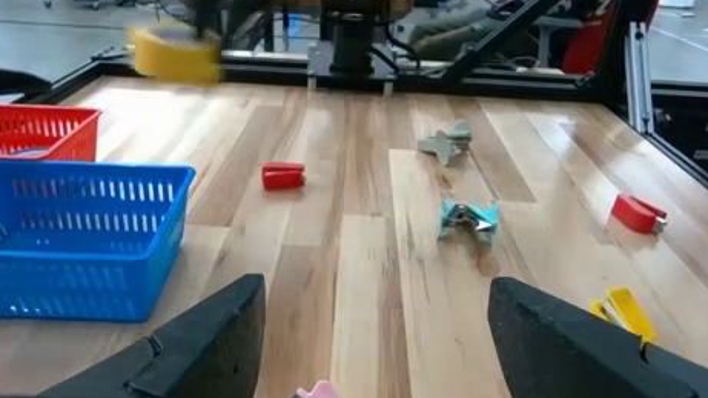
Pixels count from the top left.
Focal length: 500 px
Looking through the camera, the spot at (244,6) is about 34.3 cm away.
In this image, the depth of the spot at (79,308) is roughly 28.7 cm.
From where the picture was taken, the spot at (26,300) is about 28.2 cm away.
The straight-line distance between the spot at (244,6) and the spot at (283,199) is 16.7 cm.
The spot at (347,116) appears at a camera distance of 64.6 cm.
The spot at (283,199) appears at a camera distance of 44.6 cm.
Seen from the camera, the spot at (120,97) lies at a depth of 66.1 cm.
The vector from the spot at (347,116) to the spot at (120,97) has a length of 30.7 cm.
